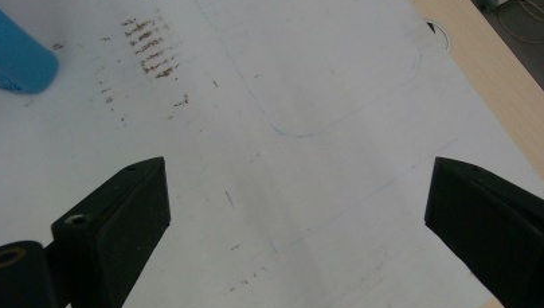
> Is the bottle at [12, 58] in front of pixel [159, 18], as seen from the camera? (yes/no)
yes
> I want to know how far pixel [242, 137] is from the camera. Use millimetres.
261 mm
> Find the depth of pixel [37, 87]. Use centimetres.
24.8 cm
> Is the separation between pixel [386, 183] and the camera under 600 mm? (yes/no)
yes
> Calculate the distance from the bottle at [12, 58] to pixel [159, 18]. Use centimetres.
12.4 cm
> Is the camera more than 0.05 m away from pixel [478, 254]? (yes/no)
yes
